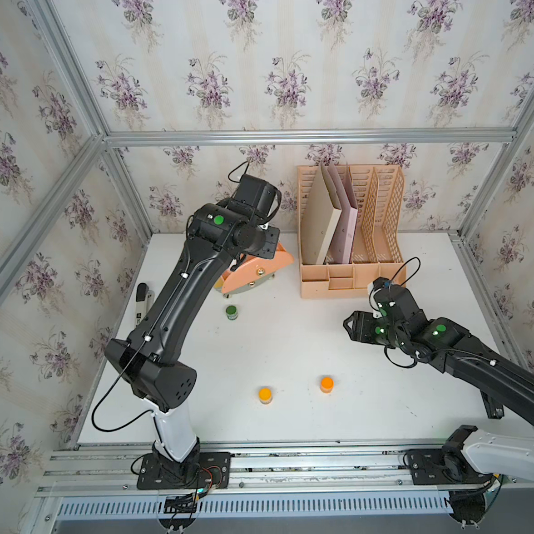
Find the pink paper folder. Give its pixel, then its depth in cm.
(340, 251), 102.0 cm
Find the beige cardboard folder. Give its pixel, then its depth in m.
(315, 234), 1.050 m
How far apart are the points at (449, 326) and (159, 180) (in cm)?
97.8
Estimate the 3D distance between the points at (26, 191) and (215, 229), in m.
0.524
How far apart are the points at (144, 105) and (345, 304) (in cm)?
80.7
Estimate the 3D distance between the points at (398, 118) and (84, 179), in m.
0.871
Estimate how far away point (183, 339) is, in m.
0.481
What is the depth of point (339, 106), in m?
0.940
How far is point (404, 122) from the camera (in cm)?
96.7
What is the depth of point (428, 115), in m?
0.956
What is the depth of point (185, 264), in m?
0.476
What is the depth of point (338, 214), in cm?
87.3
